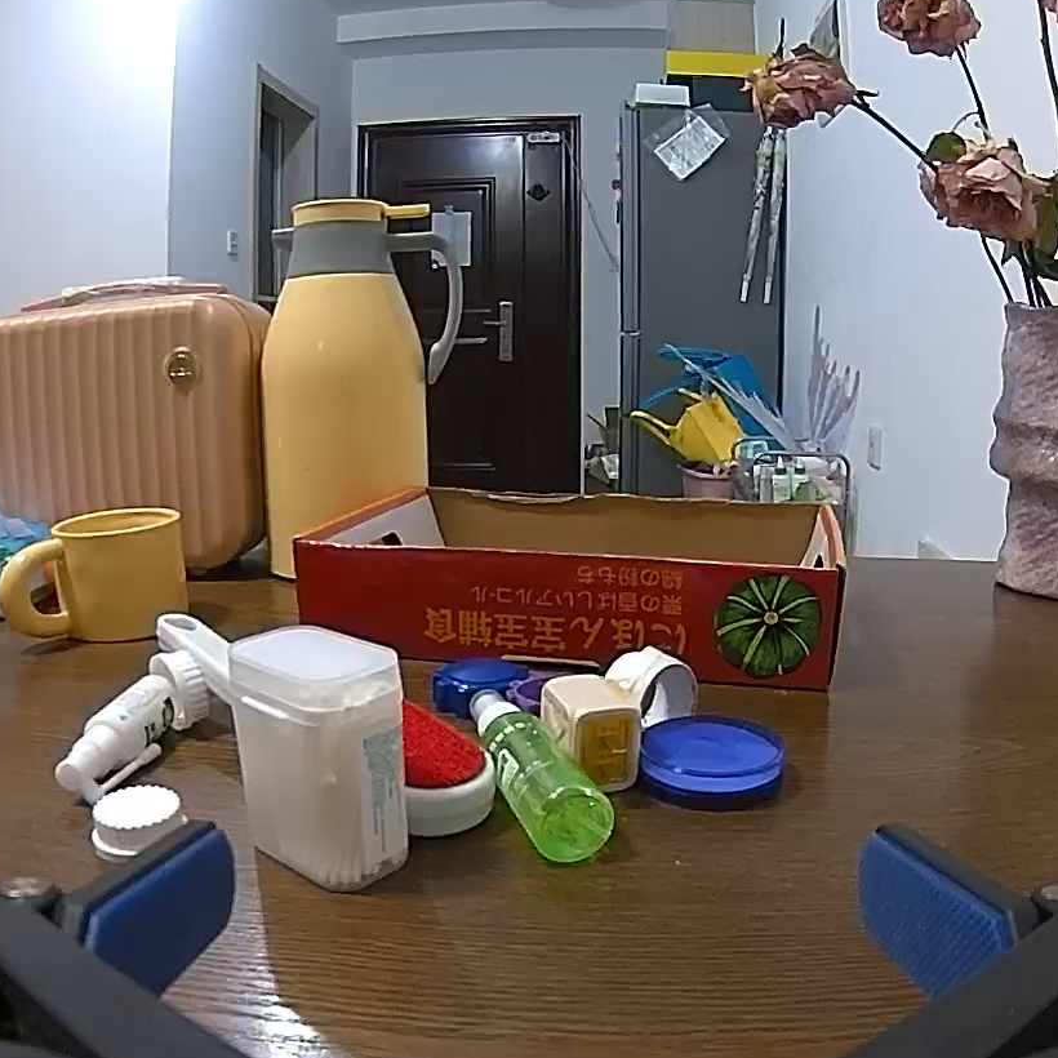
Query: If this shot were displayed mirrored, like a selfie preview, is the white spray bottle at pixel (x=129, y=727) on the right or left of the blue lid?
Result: Right.
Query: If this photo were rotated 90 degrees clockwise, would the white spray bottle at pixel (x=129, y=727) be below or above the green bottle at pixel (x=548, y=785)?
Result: Above.
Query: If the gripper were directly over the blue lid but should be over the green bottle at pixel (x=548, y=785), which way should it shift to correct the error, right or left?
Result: Left.
